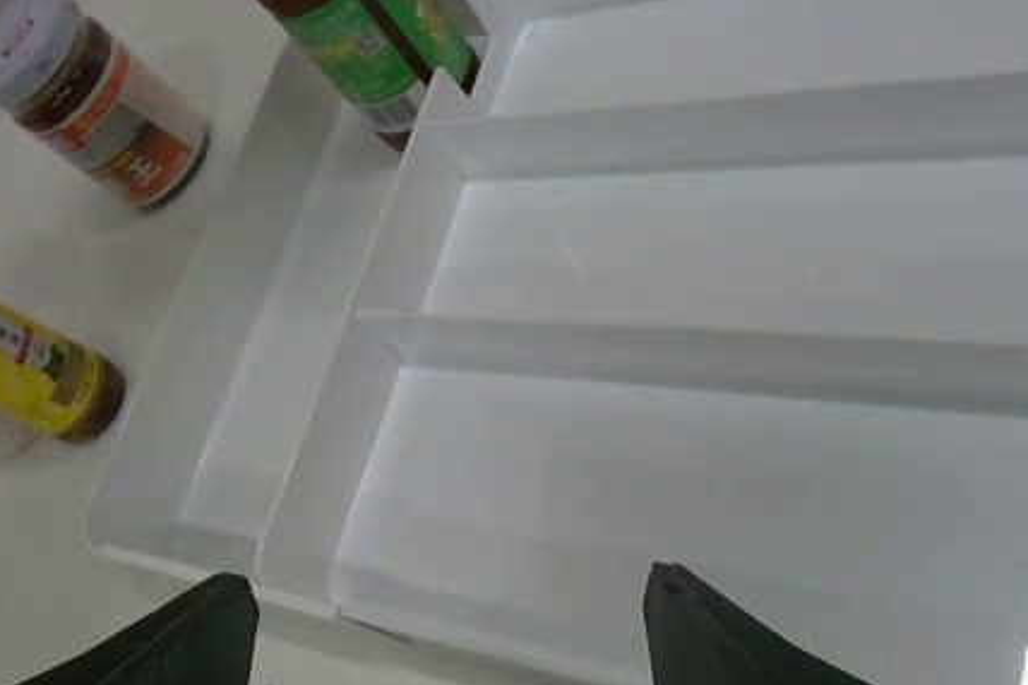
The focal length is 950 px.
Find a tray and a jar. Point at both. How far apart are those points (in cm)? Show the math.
Tray: pixel (808, 272), depth ≈ 28.8 cm
Jar: pixel (51, 63), depth ≈ 41.4 cm
Offset across the image ≈ 31.3 cm
Depth offset = 41.4 - 28.8 = 12.6 cm
Total distance = sqrt(offset across the image^2 + depth offset^2) = sqrt(31.3^2 + 12.6^2) = 33.7 cm
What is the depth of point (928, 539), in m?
0.243
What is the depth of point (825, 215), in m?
0.293
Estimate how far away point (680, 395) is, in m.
0.294
